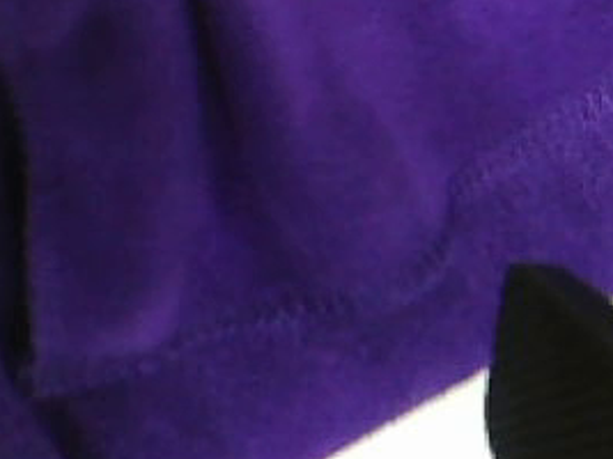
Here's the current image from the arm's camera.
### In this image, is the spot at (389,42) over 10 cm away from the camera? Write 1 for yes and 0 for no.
1

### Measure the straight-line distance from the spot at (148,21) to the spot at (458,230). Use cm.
7.1

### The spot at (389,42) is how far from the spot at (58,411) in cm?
8.0

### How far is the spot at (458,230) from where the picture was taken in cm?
20.3

